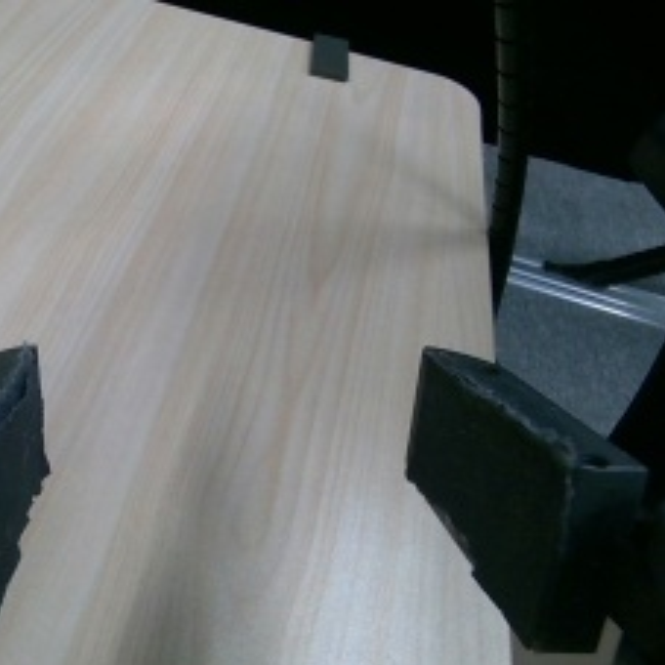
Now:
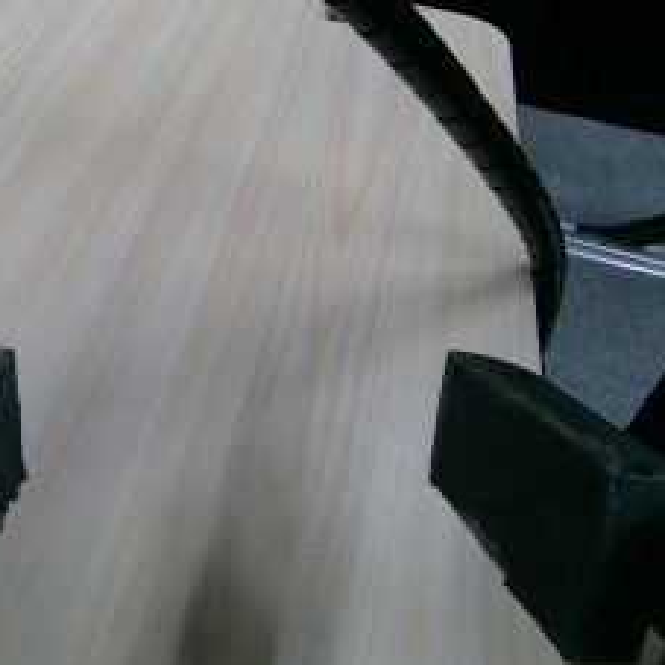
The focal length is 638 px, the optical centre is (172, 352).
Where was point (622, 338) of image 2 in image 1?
[584, 374]
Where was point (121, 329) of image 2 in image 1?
[101, 381]
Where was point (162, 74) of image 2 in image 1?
[148, 124]
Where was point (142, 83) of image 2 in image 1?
[128, 132]
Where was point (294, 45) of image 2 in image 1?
[275, 99]
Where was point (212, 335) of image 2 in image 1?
[188, 389]
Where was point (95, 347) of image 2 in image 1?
[75, 398]
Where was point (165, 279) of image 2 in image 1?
[145, 332]
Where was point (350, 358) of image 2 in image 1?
[319, 416]
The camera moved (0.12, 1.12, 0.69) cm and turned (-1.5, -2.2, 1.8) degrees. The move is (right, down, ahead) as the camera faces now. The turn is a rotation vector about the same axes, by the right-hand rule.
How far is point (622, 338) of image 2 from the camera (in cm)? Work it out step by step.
Match in image 1: (584, 374)
Lens distortion: small
With the camera's turn undone = (584, 374) rotated by (1.5, 2.2, -1.8) degrees = (620, 344)
Disparity in y = 344 - 338 = 6 px, too small to triangulate
Estimated depth ≈ 109.9 cm
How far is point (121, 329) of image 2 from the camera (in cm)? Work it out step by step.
Match in image 1: (101, 381)
Lens distortion: small
With the camera's turn undone = (101, 381) rotated by (1.5, 2.2, -1.8) degrees = (126, 366)
Disparity in y = 366 - 329 = 37 px
Pixels from centre = 366 - 352 = 14 px
Depth = (focal length * move down - pixels from centre * move ahead) / disparity = (638 * 1.12 - 14 * 0.69) / 37 = (714.56 - 9.66) / 37 = 704.9 / 37 = 19.1 cm
